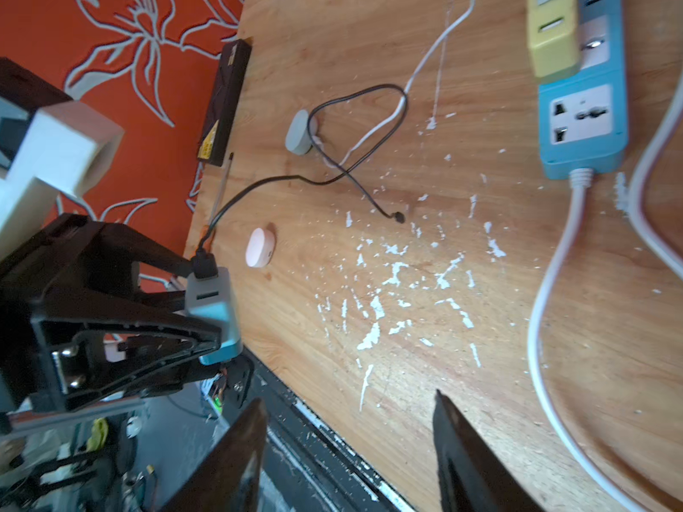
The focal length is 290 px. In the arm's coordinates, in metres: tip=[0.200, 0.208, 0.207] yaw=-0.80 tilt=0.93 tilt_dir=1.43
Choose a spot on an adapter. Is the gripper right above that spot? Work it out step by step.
Adapter: at (563, 18)
Going straight down, the gripper lands at: (498, 357)
Gap right in the picture ≈ 0.076 m
Gap up in the picture ≈ 0.200 m
Picture right, in the arm's axes = (cos(yaw), sin(yaw)) = (cos(-0.80), sin(-0.80)) = (0.697, -0.717)
Picture up, in the arm's axes = (-sin(yaw), cos(yaw)) = (0.717, 0.697)
Move = gap right × picture right + gap up × picture up = 0.076 × (0.697, -0.717) + 0.200 × (0.717, 0.697) = (0.196, 0.085) m
Target = tip + move = (0.200, 0.208) + (0.196, 0.085) = (0.396, 0.293) m
Distance to move = √(0.196² + 0.085²) = 0.214 m
Lined up (within 0.02 m)? 0.214 ≥ 0.02, so no
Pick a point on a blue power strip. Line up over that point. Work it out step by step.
Blue power strip: at (583, 103)
Going straight down, the gripper lands at: (498, 357)
Gap right in the picture ≈ 0.080 m
Gap up in the picture ≈ 0.169 m
Picture right, in the arm's axes = (cos(yaw), sin(yaw)) = (cos(-0.80), sin(-0.80)) = (0.697, -0.717)
Picture up, in the arm's axes = (-sin(yaw), cos(yaw)) = (0.717, 0.697)
Move = gap right × picture right + gap up × picture up = 0.080 × (0.697, -0.717) + 0.169 × (0.717, 0.697) = (0.177, 0.060) m
Target = tip + move = (0.200, 0.208) + (0.177, 0.060) = (0.377, 0.268) m
Distance to move = √(0.177² + 0.060²) = 0.187 m
Already lined up (within 0.02 m)? 0.187 ≥ 0.02, so no
